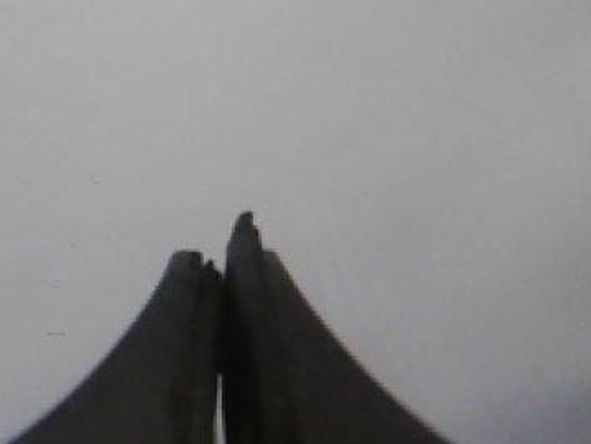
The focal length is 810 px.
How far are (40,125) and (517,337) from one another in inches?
10.26

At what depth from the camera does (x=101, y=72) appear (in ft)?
1.138

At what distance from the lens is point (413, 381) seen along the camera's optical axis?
0.426 m

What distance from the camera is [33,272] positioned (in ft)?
1.176

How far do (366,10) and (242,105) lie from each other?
74 mm

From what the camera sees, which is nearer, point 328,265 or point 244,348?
point 244,348

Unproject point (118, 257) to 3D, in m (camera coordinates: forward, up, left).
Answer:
(0.369, -0.016, 0.080)

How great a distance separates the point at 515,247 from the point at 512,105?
0.237ft

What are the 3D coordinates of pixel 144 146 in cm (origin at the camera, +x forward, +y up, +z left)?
(36.0, 3.3, 6.8)

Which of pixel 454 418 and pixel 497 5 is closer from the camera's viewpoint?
pixel 497 5

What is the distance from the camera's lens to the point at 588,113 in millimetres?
418

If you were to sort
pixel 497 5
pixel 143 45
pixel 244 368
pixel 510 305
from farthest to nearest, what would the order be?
pixel 510 305 → pixel 497 5 → pixel 143 45 → pixel 244 368

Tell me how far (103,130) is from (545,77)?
21.7 cm

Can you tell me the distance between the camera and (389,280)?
0.410 meters

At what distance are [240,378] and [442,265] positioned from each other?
12.69 inches

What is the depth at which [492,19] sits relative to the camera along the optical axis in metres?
0.392

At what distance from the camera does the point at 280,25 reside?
1.198 ft

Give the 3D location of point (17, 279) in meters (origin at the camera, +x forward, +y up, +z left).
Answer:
(0.357, -0.025, 0.123)

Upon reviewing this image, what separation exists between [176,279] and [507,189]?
32.6 cm

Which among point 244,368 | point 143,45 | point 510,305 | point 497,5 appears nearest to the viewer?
point 244,368

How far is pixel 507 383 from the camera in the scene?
44.2cm

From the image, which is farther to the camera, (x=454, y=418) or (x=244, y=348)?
(x=454, y=418)

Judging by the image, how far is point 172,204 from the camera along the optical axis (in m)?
0.370
